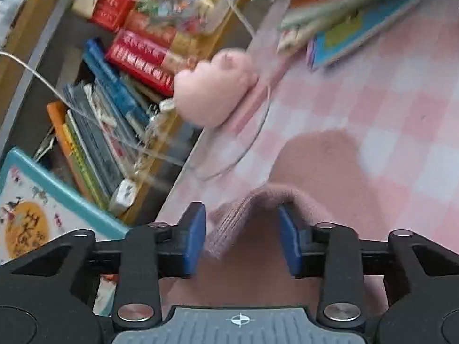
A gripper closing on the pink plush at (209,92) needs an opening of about 3 inches.
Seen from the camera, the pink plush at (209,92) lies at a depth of 16 inches.
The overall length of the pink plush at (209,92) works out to 4 inches.
